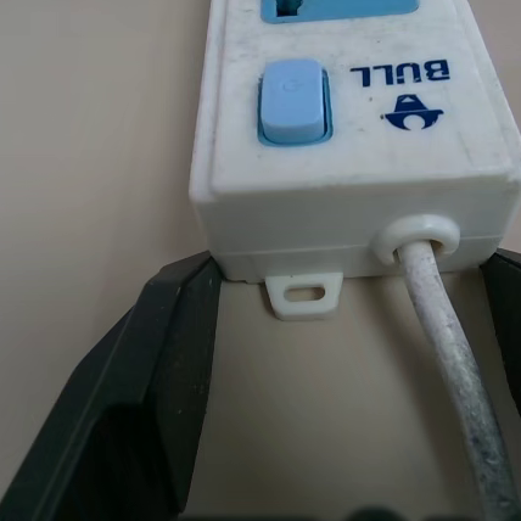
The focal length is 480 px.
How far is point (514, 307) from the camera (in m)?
0.087
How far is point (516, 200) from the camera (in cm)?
8.3
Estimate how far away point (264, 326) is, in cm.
10.1
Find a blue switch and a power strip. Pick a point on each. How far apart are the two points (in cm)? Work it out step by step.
Blue switch: pixel (295, 110), depth ≈ 8.4 cm
Power strip: pixel (357, 132), depth ≈ 8.5 cm
Difference across the image ≈ 1.2 cm
Depth difference = 8.5 − 8.4 = 0.1 cm
Distance = √(difference across the image² + depth difference²) = √(1.2² + 0.1²) = 1.2 cm
